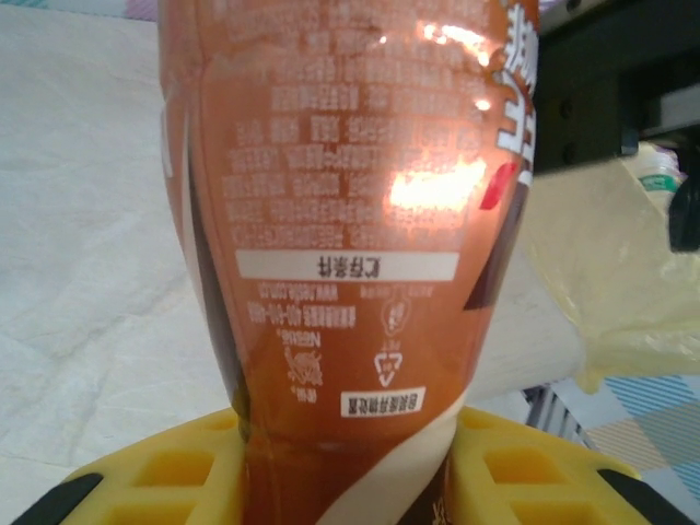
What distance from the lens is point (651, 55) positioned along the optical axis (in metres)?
0.117

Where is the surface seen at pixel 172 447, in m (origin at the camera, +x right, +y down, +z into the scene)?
(-0.028, 0.030, 0.070)

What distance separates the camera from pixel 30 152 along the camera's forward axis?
0.353 metres

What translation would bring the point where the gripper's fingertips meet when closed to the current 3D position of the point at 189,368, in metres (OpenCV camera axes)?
(-0.124, 0.048, 0.251)

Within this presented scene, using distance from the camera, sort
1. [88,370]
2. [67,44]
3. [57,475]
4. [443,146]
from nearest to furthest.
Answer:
[443,146] → [57,475] → [88,370] → [67,44]

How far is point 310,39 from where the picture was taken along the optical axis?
0.048 meters

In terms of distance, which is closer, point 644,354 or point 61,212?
point 644,354

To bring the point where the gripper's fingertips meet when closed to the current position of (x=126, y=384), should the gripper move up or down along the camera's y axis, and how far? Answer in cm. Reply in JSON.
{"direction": "down", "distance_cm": 5.2}

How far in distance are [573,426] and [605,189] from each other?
0.525 metres

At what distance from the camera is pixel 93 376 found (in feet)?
0.982

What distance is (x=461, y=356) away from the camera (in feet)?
0.207

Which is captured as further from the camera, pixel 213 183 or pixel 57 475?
pixel 57 475

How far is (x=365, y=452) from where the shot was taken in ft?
0.200

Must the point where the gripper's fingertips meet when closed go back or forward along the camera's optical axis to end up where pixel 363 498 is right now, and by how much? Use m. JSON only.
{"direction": "back", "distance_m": 0.029}

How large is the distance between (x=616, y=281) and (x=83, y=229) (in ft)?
1.320

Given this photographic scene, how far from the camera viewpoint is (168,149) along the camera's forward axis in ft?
0.203

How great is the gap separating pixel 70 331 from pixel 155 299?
67mm

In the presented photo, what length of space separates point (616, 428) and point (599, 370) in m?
0.383

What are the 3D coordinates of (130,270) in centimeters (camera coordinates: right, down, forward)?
(-17.7, 0.6, 35.5)

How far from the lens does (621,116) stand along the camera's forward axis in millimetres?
124

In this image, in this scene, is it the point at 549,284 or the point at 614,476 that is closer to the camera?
the point at 614,476

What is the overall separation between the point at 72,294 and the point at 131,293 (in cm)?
4.2

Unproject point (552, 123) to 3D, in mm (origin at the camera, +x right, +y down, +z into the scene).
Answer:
(70, -47, 143)

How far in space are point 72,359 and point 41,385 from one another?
0.080 feet

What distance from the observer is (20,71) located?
385 mm

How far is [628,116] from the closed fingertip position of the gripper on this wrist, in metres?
0.119

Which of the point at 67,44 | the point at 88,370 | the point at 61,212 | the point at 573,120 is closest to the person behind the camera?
the point at 573,120
